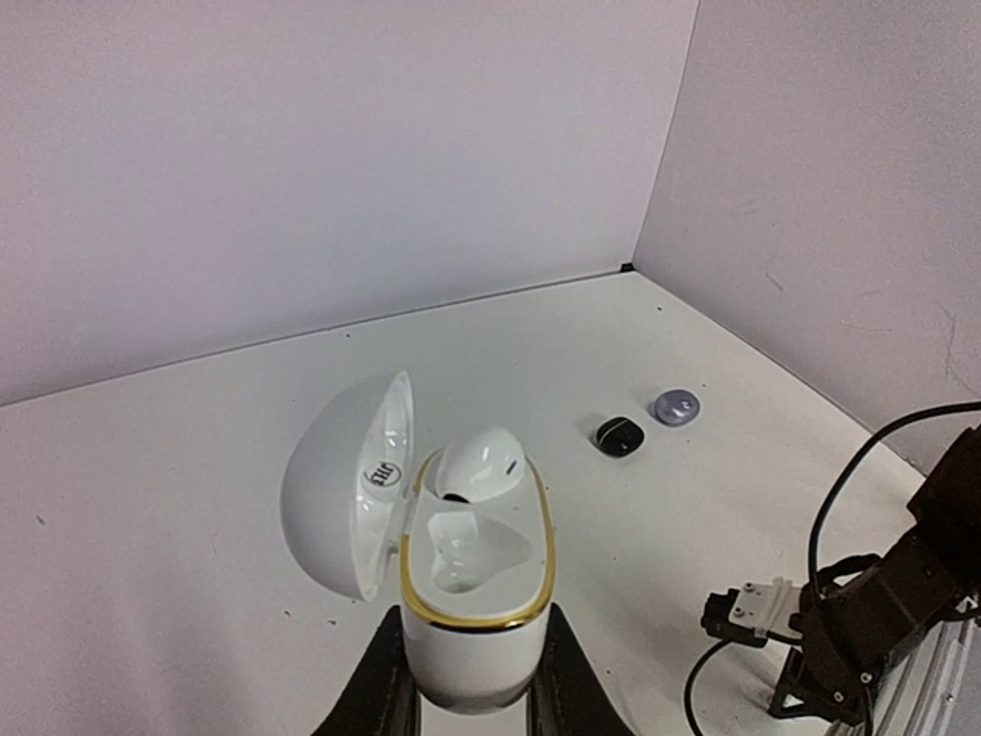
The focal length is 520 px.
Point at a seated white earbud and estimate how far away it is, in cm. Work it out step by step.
Pixel: (482, 466)
Endpoints: (466, 438), (490, 498)
Span in the image = √((490 − 466)² + (498 − 438)²) = 65 px
Physical span ≈ 1.1 cm
Depth = focal length × physical span ÷ span in the image = 520 × 1.1 ÷ 65 = 8.8 cm
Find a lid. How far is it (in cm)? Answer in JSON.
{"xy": [342, 502], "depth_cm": 7.5}
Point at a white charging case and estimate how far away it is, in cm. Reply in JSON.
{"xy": [475, 560], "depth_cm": 7.1}
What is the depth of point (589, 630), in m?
0.371
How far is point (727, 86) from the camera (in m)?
0.767
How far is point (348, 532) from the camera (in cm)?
7.3
